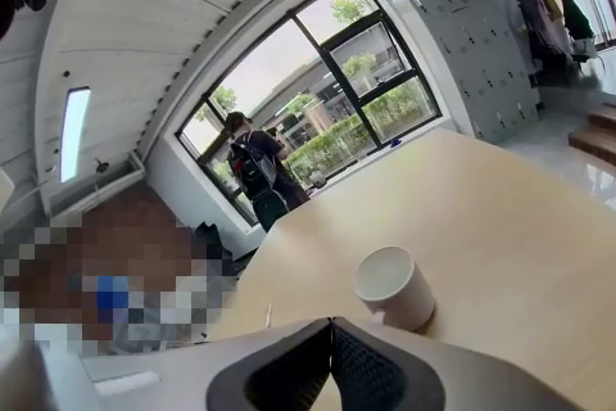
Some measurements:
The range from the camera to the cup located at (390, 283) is 198 millimeters.
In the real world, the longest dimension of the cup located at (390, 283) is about 109 millimeters.
